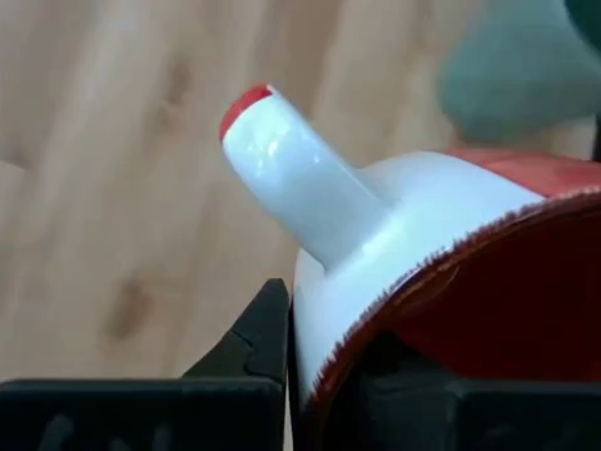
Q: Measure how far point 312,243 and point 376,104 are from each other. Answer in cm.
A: It comes to 19.8 centimetres.
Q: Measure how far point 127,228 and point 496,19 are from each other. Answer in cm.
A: It comes to 21.7 centimetres.
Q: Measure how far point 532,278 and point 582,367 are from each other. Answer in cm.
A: It comes to 2.7 centimetres.
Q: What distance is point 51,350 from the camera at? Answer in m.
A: Approximately 0.195 metres.
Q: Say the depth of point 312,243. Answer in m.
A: Its depth is about 0.069 metres.
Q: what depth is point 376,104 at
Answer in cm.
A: 24.7 centimetres from the camera.
